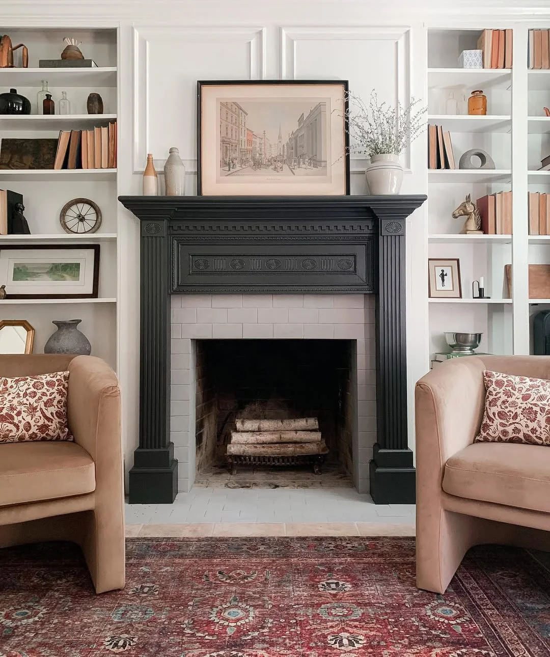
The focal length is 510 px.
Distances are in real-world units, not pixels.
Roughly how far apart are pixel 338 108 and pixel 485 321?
1589 millimetres

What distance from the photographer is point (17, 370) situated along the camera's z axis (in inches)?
91.4

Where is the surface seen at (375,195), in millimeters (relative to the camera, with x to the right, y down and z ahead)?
(542, -717, 2744)

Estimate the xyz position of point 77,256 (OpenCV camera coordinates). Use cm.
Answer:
(-123, -45, 316)

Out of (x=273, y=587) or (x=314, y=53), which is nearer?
(x=273, y=587)

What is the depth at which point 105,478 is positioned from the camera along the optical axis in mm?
1754

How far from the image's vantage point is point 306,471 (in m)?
3.29

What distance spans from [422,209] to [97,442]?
216cm

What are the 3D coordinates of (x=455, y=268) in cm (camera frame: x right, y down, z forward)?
(114, -38, 322)

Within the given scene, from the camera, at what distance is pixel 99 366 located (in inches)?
83.6

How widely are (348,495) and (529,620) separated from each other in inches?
51.3

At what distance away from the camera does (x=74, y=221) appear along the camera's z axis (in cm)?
317

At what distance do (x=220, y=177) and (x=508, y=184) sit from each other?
1.79 m

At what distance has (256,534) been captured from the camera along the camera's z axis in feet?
7.54

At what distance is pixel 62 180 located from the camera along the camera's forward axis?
316 centimetres

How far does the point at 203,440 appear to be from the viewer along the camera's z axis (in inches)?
129

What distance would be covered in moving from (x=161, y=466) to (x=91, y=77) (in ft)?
7.61

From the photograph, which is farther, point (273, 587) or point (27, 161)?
point (27, 161)

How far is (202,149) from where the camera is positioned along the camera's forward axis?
291 cm

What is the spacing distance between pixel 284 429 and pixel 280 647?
1818 mm
